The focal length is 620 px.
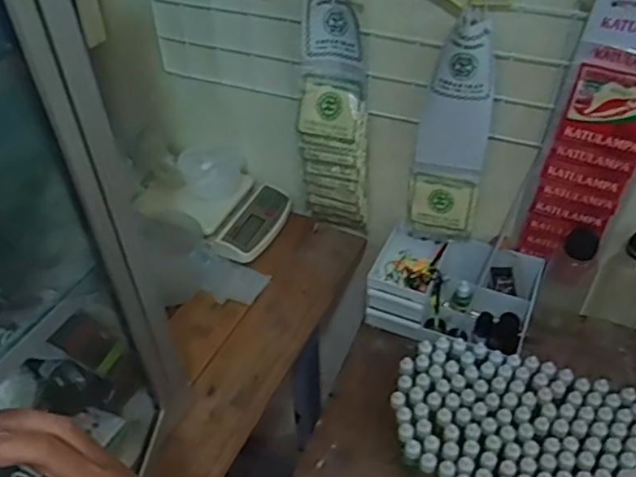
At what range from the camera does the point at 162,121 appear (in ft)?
3.240

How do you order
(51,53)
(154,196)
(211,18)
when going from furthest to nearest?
(154,196), (211,18), (51,53)

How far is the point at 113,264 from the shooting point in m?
0.536

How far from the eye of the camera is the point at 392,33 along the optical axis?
763mm

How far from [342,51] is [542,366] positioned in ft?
1.609

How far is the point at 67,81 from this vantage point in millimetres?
442

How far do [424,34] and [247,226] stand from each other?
0.379 m

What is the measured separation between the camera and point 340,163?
0.875m

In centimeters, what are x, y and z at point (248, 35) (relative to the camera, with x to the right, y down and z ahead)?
(-9.6, -28.2, 85.0)

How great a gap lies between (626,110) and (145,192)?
0.667 meters

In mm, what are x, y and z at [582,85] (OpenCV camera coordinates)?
(301, -174, 691)

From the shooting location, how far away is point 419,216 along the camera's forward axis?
0.901 metres

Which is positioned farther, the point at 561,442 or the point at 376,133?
the point at 376,133

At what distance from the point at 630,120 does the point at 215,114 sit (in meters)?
0.585

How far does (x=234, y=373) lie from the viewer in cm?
77.6

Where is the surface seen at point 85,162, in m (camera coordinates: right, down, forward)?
(-0.180, -0.059, 0.480)

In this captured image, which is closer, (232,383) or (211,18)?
(232,383)

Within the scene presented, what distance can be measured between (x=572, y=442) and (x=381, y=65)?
522mm

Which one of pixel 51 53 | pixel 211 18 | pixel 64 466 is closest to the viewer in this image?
pixel 64 466

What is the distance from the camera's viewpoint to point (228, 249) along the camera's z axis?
0.903 metres

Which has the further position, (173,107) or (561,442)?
(173,107)

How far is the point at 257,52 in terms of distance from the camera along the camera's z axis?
0.863 meters

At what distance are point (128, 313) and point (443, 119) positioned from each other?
46.6 cm
